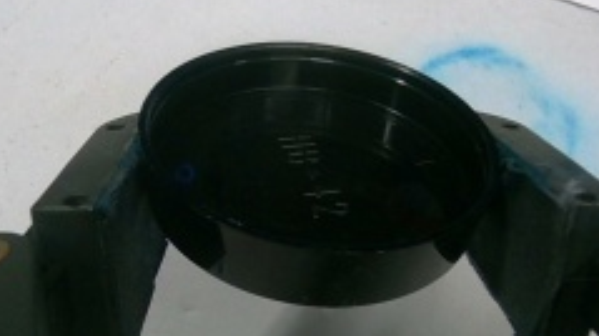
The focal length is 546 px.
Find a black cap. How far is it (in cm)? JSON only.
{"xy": [319, 181], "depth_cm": 8.5}
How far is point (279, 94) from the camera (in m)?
0.09
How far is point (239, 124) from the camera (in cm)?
9.0
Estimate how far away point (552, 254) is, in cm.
6.4
